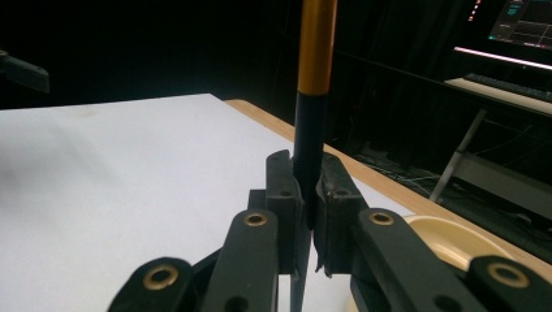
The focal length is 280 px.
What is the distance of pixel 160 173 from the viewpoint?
0.366 m

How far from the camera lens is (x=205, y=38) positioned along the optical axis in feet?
4.256

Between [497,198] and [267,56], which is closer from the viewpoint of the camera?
[267,56]

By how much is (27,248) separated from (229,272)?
0.281 m

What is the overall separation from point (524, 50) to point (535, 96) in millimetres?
243

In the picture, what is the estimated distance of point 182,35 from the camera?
1.211m

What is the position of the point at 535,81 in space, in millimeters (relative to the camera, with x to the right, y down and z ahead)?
(1162, -334, 1257)

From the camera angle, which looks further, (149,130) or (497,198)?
(497,198)

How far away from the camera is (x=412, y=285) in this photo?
49 millimetres

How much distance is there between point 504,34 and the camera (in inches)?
48.90

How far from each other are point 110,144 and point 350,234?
415 millimetres

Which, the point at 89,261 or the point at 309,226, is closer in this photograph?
the point at 309,226

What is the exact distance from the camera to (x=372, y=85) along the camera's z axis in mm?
1486

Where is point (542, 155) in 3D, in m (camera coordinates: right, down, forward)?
(1.285, -0.002, 1.355)

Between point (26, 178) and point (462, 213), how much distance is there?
195.3 centimetres

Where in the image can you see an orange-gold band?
(317, 59)

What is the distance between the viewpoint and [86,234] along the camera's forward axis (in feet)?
0.863

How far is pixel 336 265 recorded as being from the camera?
80mm
